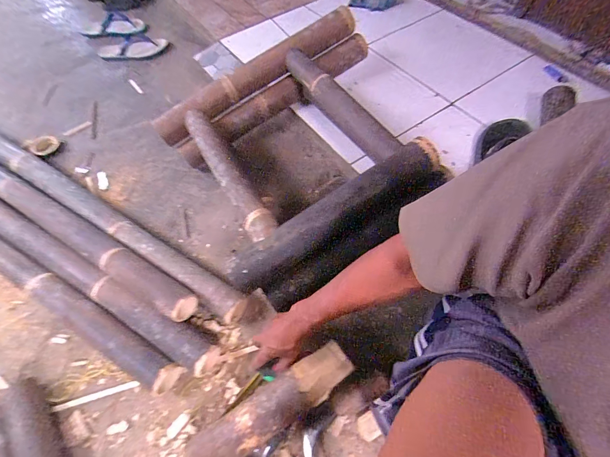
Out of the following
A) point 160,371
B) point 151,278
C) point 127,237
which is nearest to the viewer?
point 160,371

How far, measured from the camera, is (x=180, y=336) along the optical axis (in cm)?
61.1

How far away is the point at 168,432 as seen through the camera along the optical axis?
59.3 cm

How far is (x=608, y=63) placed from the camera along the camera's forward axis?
0.94 m

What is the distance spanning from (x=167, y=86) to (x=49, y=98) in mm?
414

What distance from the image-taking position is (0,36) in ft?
4.27

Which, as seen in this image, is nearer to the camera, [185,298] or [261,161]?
[185,298]

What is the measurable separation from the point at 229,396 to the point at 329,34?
3.400ft

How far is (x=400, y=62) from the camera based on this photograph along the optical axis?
1.06m

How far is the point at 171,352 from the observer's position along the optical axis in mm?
609

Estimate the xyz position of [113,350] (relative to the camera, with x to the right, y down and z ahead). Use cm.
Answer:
(-38.5, 24.5, 60.6)

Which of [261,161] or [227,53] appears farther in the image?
[227,53]

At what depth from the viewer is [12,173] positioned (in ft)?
2.81

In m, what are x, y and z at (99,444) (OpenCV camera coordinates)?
(-0.403, 0.425, 0.593)

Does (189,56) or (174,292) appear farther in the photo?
(189,56)

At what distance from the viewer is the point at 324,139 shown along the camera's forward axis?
917mm

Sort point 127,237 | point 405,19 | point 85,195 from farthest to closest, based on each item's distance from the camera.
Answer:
point 405,19 > point 85,195 > point 127,237

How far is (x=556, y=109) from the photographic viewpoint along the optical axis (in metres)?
0.86

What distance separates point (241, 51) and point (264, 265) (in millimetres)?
1034

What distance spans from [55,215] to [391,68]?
109.7cm

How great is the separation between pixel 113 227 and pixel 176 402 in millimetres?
435

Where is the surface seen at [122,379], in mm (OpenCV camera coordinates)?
(-394, 326, 651)

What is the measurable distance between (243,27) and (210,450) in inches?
54.78
